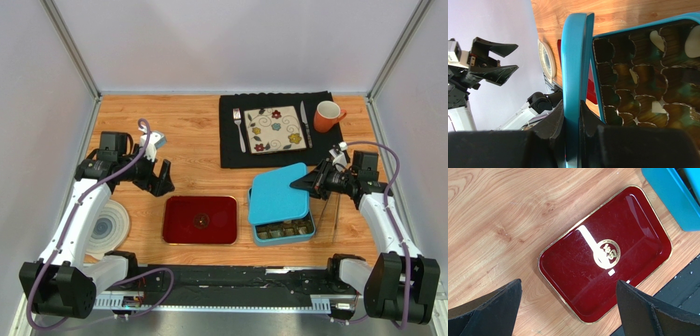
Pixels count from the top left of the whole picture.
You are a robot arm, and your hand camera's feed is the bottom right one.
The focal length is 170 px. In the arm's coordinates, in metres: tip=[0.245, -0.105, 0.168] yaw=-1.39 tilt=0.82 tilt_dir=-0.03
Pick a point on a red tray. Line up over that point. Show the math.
Red tray: pixel (635, 234)
Where the gripper would land: (550, 267)
Error right in the picture ≈ 0.168 m
Error up in the picture ≈ 0.063 m
Picture right, in the arm's axes = (cos(yaw), sin(yaw)) = (cos(-1.39), sin(-1.39)) = (0.180, -0.984)
Picture up, in the arm's axes = (-sin(yaw), cos(yaw)) = (0.984, 0.180)
Move = error right × picture right + error up × picture up = 0.168 × (0.180, -0.984) + 0.063 × (0.984, 0.180) = (0.092, -0.154) m
Goal = tip + move = (0.245, -0.105) + (0.092, -0.154) = (0.337, -0.259) m
Length of the move = √(0.092² + (-0.154)²) = 0.179 m
Lined up before moving (within 0.02 m)? 0.179 ≥ 0.02, so no
